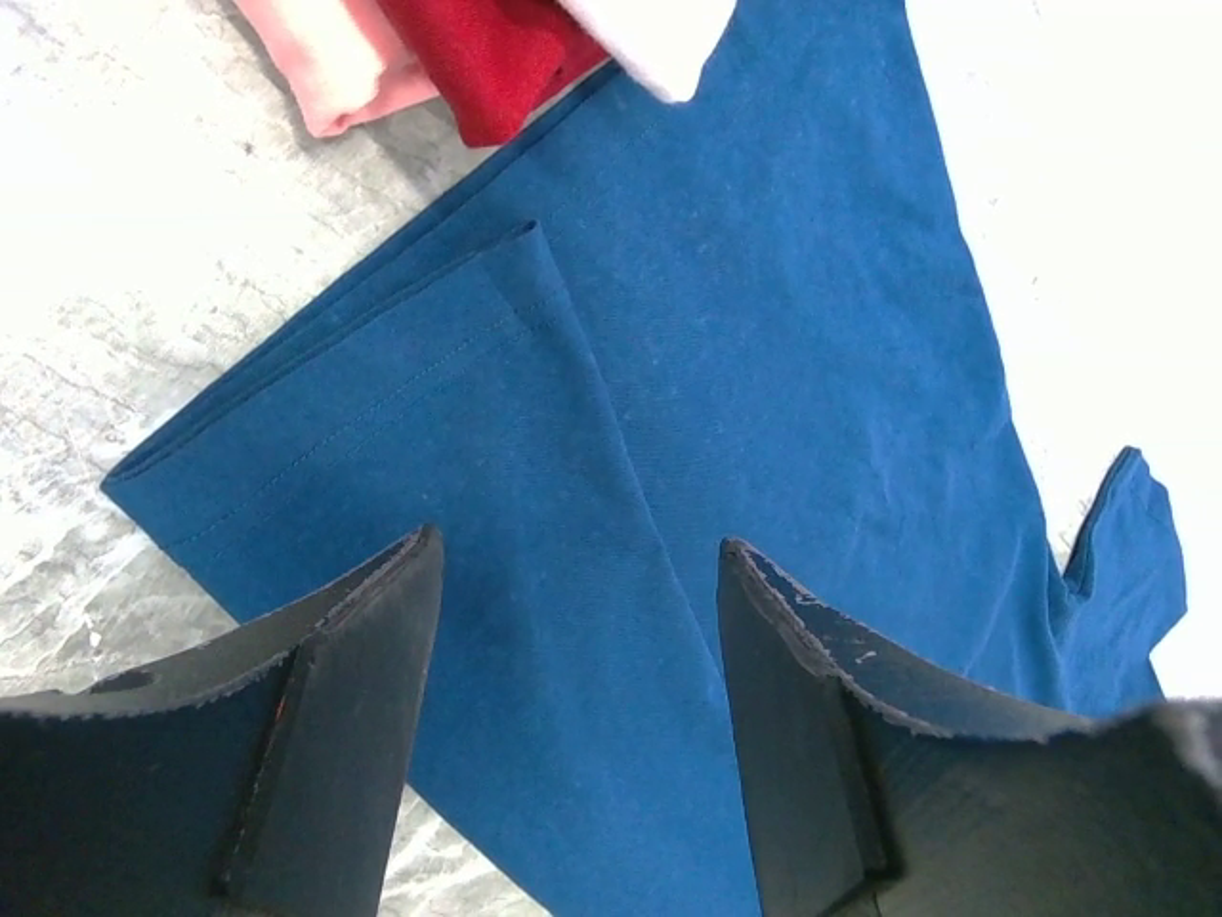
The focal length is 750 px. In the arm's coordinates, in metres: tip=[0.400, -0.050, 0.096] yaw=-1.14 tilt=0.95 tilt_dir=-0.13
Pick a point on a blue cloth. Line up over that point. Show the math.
Blue cloth: at (690, 325)
Where the gripper would land: (424, 497)
Gap right in the picture ≈ 0.094 m
Gap up in the picture ≈ 0.052 m
Picture right, in the arm's axes = (cos(yaw), sin(yaw)) = (cos(-1.14), sin(-1.14)) = (0.418, -0.909)
Picture up, in the arm's axes = (-sin(yaw), cos(yaw)) = (0.909, 0.418)
Move = gap right × picture right + gap up × picture up = 0.094 × (0.418, -0.909) + 0.052 × (0.909, 0.418) = (0.087, -0.064) m
Target = tip + move = (0.400, -0.050) + (0.087, -0.064) = (0.487, -0.114) m
Length of the move = √(0.087² + (-0.064)²) = 0.108 m
Lined up before moving (within 0.02 m)? 0.108 ≥ 0.02, so no
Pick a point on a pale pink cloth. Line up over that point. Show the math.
Pale pink cloth: at (350, 67)
Where the gripper would land: (424, 497)
Gap right in the picture ≈ -0.027 m
Gap up in the picture ≈ 0.102 m
Picture right, in the arm's axes = (cos(yaw), sin(yaw)) = (cos(-1.14), sin(-1.14)) = (0.418, -0.909)
Picture up, in the arm's axes = (-sin(yaw), cos(yaw)) = (0.909, 0.418)
Move = gap right × picture right + gap up × picture up = -0.027 × (0.418, -0.909) + 0.102 × (0.909, 0.418) = (0.081, 0.067) m
Target = tip + move = (0.400, -0.050) + (0.081, 0.067) = (0.481, 0.017) m
Length of the move = √(0.081² + 0.067²) = 0.105 m
Lined up before moving (within 0.02 m)? 0.105 ≥ 0.02, so no
